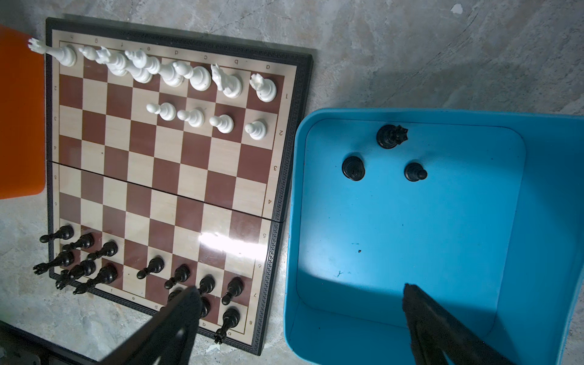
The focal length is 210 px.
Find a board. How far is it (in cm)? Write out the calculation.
Location: (179, 190)
Edge pixels: (135, 308), (180, 36)
Size in the image = √((180 − 135)² + (308 − 36)²) = 276 px
Physical size ≈ 28.6 cm
Depth = focal length × physical size / size in the image = 210 × 28.6 / 276 = 21.8 cm
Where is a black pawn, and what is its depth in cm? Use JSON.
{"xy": [157, 262], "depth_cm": 22.3}
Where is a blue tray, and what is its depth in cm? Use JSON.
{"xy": [475, 232], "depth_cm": 18.1}
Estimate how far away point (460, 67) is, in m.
0.171
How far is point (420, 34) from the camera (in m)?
0.173
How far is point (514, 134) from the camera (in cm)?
16.8
